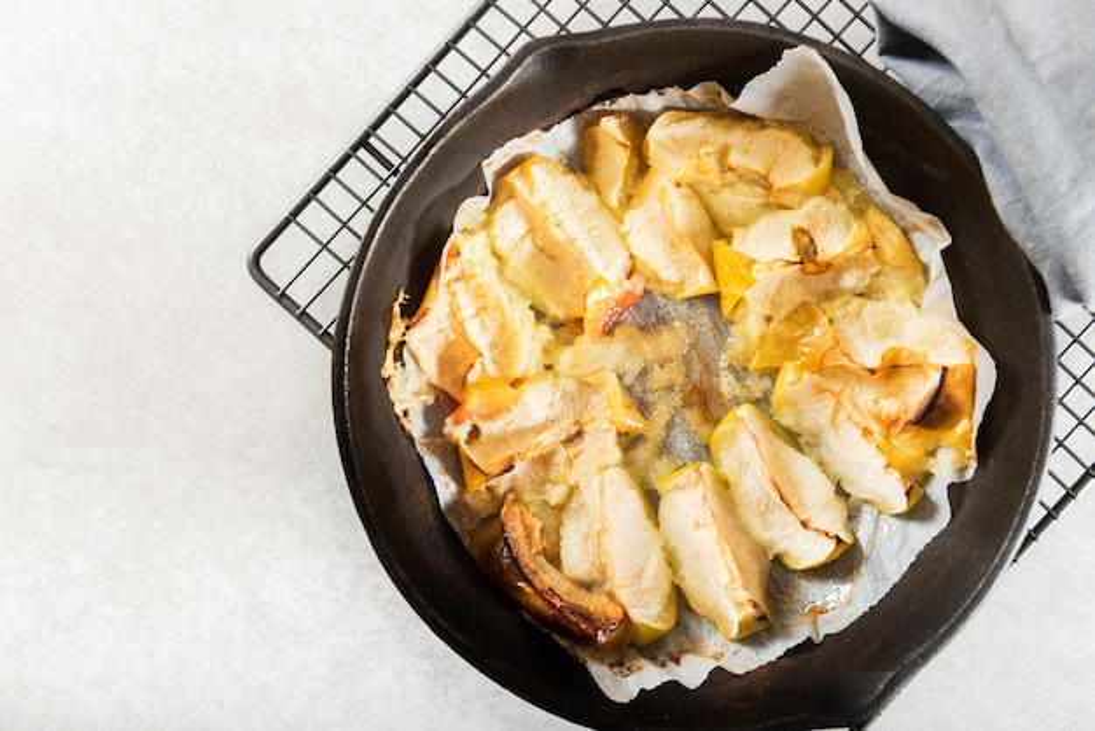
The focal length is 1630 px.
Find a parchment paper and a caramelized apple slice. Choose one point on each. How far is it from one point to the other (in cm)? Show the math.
Parchment paper: pixel (873, 530), depth ~ 61.1 cm
Caramelized apple slice: pixel (739, 153), depth ~ 59.0 cm
Difference in the image plane ~ 14.8 cm
Depth difference = 61.1 - 59.0 = 2.1 cm
Total distance = sqrt(difference in the image plane**2 + depth difference**2) = sqrt(14.8**2 + 2.1**2) = 14.9 cm
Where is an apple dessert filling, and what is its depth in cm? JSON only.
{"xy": [681, 373], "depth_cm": 62.3}
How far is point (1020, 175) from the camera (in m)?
0.547
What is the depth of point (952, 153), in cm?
56.8
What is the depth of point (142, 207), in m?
0.687
